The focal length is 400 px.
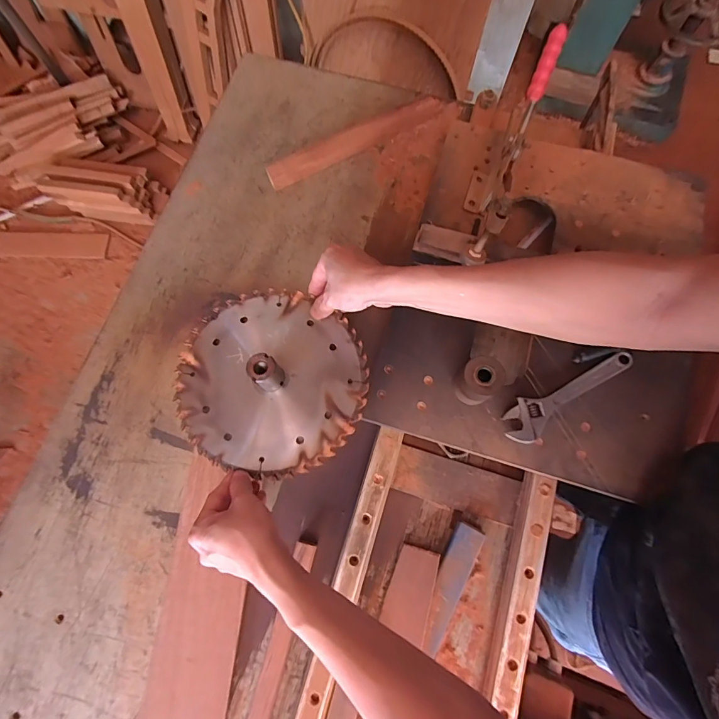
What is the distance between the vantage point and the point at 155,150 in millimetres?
1568

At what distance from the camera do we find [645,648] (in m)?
0.352

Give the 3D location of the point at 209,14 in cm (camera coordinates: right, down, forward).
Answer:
(-43.3, -99.8, 115.8)

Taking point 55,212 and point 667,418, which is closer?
point 667,418

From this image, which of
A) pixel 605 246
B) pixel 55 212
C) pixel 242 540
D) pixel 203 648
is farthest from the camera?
pixel 55 212

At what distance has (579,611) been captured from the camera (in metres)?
0.503

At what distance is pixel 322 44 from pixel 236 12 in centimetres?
26.2

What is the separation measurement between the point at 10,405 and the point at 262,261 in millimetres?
1303

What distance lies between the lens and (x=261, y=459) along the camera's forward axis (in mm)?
480

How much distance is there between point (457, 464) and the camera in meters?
0.547

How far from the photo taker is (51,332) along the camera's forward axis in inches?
56.24

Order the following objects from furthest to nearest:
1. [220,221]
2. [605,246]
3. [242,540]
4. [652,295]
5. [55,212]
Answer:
1. [55,212]
2. [220,221]
3. [605,246]
4. [242,540]
5. [652,295]

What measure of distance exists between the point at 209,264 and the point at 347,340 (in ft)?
0.942

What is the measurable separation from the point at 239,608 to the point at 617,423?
1.744 ft

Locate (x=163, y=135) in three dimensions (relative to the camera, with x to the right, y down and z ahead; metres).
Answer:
(-0.772, -0.884, 1.581)

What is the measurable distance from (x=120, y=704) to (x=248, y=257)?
1.997ft

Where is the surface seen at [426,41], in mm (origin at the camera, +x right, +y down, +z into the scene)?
(196, -930, 1170)

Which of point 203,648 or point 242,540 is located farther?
point 203,648

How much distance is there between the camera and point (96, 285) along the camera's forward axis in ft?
4.850

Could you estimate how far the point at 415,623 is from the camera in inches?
19.09

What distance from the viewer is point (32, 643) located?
498 millimetres

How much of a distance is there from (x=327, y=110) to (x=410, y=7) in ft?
2.283
